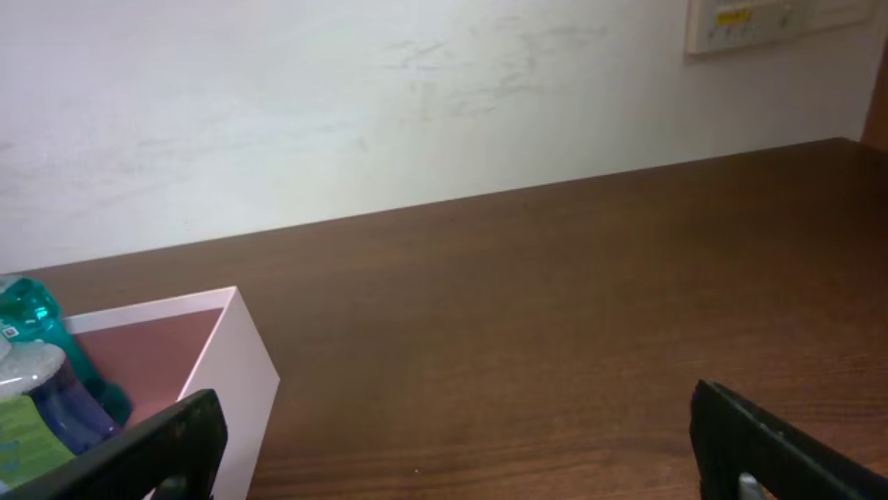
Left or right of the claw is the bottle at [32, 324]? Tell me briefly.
To grasp the bottle at [32, 324], the jaws have to slide left.
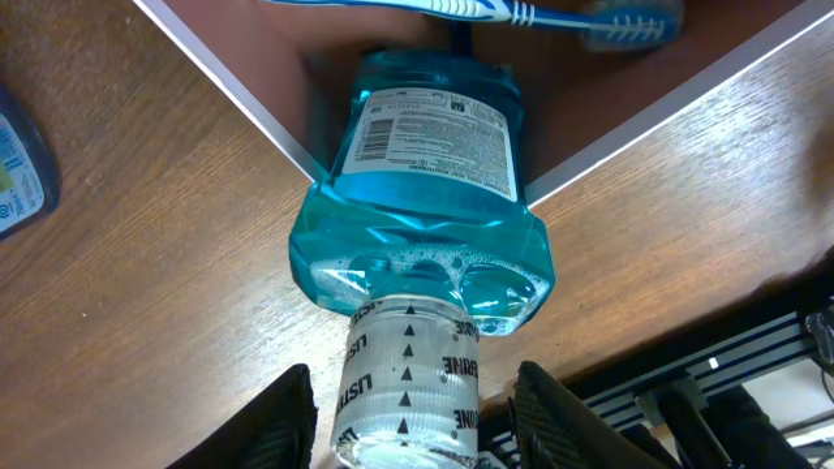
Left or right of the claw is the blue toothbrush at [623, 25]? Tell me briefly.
To grasp the blue toothbrush at [623, 25], the jaws have to slide right.
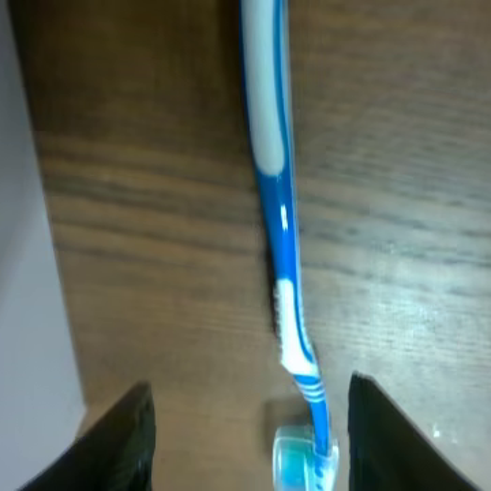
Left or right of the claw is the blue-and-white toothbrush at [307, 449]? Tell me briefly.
To grasp the blue-and-white toothbrush at [307, 449], the jaws have to slide right.
